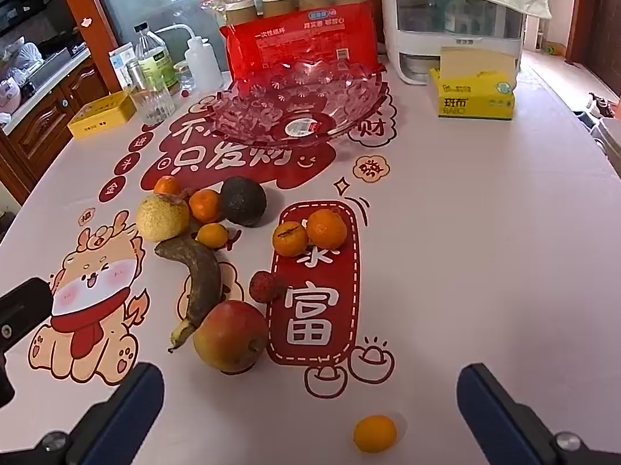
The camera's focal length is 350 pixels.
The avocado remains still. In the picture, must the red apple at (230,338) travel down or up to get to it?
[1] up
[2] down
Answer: 1
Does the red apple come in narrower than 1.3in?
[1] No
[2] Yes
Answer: 1
